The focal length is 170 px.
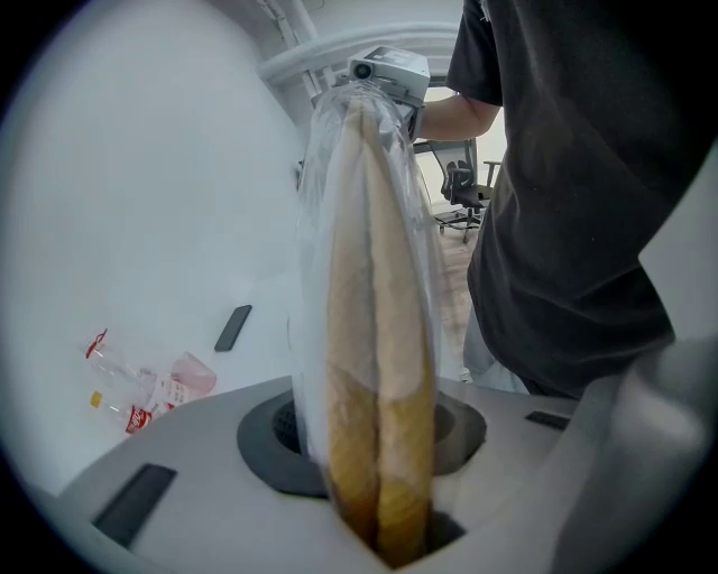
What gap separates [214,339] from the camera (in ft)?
1.319

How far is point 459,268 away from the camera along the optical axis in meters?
1.427

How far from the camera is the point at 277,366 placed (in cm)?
33.1

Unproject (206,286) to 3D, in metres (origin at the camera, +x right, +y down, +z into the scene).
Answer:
(-0.466, -0.003, 0.413)

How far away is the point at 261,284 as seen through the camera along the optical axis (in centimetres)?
59.9

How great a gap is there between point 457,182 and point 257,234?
1.914 m

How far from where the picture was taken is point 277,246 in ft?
2.774

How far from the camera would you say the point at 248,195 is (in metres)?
0.656

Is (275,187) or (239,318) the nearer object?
(239,318)

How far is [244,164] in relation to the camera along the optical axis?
628 millimetres

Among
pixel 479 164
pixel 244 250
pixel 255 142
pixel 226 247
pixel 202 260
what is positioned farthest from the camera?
pixel 479 164

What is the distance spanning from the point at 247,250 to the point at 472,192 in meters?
2.057

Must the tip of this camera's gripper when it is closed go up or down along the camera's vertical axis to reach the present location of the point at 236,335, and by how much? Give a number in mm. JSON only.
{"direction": "down", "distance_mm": 88}

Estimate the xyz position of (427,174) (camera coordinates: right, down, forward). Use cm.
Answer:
(92.6, -154.3, 196.6)

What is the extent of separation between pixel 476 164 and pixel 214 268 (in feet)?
9.261

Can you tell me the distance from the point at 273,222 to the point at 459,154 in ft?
6.770

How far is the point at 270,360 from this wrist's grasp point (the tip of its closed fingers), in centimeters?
33.6

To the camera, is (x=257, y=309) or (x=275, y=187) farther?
(x=275, y=187)

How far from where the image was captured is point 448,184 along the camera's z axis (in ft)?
4.991

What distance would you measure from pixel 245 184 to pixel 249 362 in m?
0.778

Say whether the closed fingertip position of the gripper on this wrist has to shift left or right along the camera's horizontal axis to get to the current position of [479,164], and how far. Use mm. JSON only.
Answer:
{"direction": "right", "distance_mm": 1627}

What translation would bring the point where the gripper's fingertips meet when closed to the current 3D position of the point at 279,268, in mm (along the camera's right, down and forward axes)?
(-424, -152, 720)

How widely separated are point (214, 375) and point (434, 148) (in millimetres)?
2381

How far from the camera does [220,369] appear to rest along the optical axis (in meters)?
0.350

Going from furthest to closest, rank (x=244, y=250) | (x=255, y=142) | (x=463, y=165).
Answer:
(x=463, y=165), (x=255, y=142), (x=244, y=250)

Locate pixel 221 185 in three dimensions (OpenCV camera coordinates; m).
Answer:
(-0.545, -0.403, 0.497)
